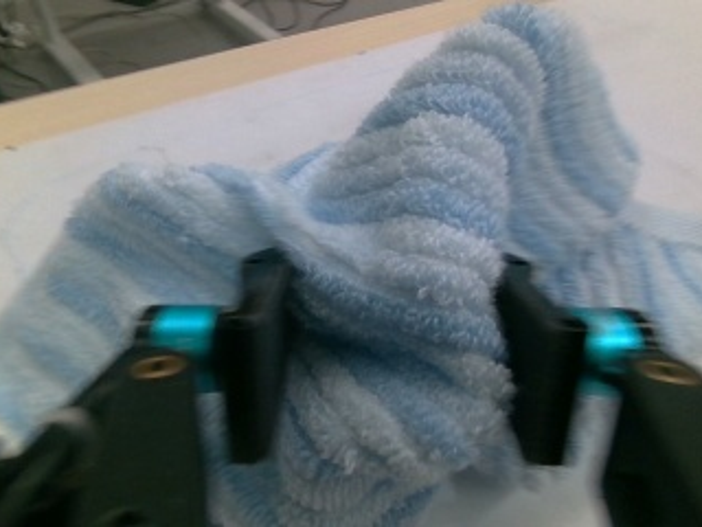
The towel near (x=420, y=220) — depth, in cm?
9.1 cm, roughly.

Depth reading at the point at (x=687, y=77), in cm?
I'd estimate 30.9 cm.

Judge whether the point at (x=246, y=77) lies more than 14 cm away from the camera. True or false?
True

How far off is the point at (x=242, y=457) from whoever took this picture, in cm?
7.7 cm, roughly.

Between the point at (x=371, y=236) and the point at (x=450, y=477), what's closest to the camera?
The point at (x=371, y=236) is nearer.

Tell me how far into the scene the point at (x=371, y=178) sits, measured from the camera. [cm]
The point at (x=371, y=178) sits about 10.2 cm away.

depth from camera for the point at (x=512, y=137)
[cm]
10.5 cm, roughly.

